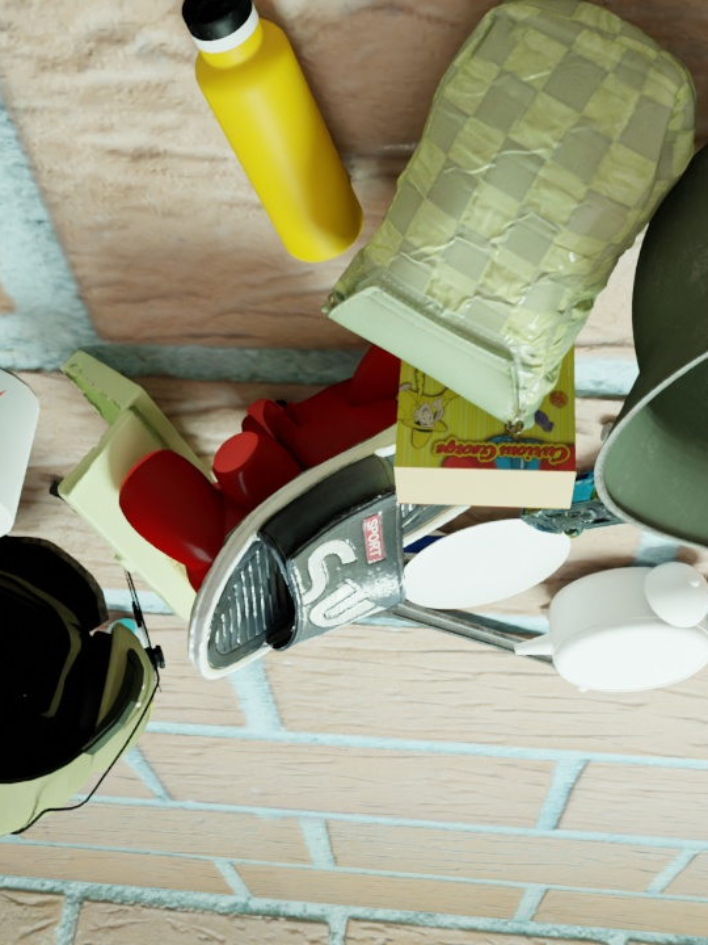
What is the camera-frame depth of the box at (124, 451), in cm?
80.3
